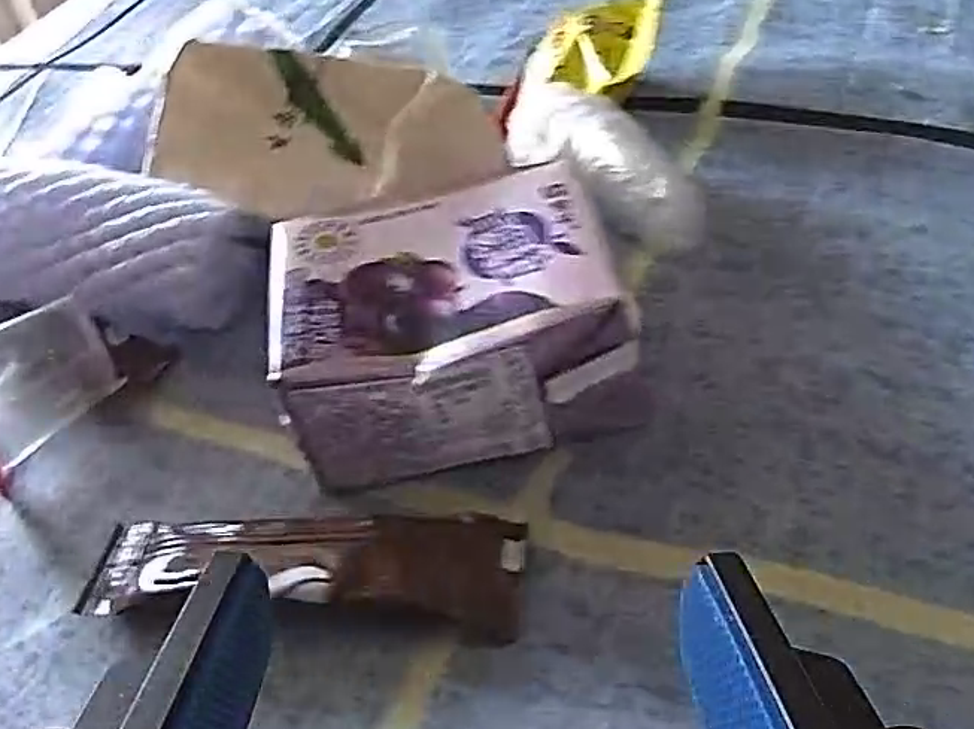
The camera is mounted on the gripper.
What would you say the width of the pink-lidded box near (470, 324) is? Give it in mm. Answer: 67 mm
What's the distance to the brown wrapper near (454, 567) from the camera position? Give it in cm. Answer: 16.8 cm
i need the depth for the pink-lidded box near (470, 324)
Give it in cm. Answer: 17.5 cm
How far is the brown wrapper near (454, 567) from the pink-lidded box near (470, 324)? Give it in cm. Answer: 4.6 cm
